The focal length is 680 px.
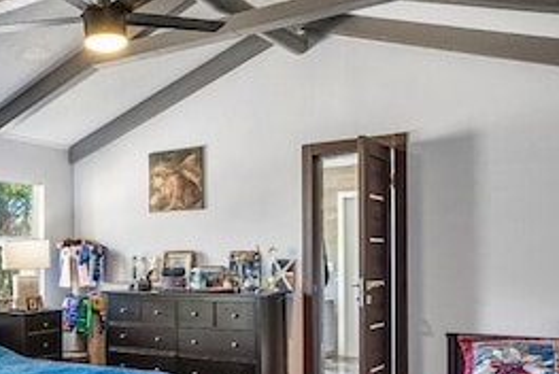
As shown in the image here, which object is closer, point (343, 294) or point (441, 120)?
point (441, 120)

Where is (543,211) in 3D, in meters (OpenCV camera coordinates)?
(1.79, 0.21, 5.19)

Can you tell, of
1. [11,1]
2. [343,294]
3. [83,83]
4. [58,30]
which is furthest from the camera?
[343,294]

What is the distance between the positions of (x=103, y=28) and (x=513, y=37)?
10.1ft

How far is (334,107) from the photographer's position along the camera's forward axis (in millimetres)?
6026

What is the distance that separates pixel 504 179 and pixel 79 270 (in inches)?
152

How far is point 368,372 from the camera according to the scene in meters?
4.91

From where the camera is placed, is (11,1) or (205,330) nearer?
(11,1)

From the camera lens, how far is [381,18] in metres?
5.58

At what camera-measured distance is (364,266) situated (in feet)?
16.2

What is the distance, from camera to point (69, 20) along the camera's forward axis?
11.6 ft

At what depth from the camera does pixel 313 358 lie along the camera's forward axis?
5855 mm

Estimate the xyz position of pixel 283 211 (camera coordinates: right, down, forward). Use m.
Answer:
(0.01, 0.23, 6.13)

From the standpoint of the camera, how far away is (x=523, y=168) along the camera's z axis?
5.29 meters

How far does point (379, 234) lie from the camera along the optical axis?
5339mm

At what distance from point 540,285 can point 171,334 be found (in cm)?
291

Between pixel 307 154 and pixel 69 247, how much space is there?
2537 millimetres

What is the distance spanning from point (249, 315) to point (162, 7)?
2.55 metres

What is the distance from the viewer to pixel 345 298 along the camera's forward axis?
8.58m

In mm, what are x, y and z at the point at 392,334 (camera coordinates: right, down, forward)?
(845, 1157, 5373)

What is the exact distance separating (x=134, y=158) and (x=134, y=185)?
279mm

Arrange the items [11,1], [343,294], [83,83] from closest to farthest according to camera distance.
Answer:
[11,1] < [83,83] < [343,294]
